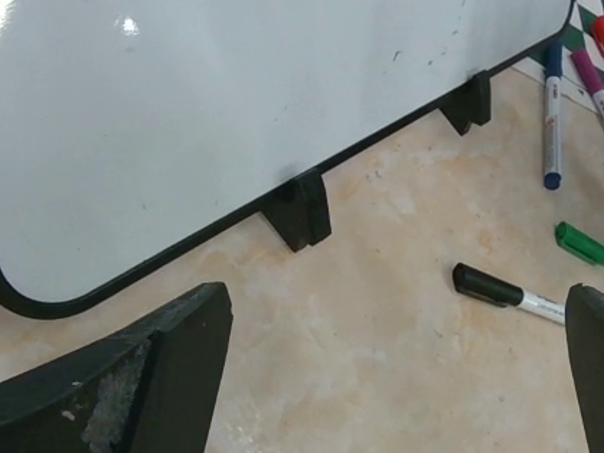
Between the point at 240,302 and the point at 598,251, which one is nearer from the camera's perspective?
the point at 240,302

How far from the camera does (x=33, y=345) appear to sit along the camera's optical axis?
0.223 metres

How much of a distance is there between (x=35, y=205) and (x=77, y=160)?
0.69 inches

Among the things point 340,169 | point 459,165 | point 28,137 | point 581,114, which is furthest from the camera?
point 581,114

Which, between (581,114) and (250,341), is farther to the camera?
(581,114)

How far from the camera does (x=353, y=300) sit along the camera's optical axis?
28.6cm

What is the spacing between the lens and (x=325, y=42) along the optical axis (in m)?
0.258

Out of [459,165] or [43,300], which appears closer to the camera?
[43,300]

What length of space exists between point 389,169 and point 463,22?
9.1 centimetres

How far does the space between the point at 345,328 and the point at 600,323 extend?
168 mm

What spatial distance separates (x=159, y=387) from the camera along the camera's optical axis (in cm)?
11.2

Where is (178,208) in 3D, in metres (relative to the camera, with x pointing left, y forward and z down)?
(0.043, 0.230, -0.006)

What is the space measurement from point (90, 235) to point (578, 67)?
0.409 m

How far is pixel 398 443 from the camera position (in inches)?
10.37

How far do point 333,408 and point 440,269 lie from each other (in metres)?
0.099

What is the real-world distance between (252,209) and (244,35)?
68 mm

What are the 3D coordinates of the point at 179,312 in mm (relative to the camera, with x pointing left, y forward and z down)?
(23, 126, 17)

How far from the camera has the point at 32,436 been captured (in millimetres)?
77

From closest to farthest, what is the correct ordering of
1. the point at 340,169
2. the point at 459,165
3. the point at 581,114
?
the point at 340,169, the point at 459,165, the point at 581,114

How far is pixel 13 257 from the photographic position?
192 millimetres

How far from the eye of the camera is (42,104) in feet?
0.607

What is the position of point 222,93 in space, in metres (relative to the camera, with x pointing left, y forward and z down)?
(0.027, 0.229, -0.048)

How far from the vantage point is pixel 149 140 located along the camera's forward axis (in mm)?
213
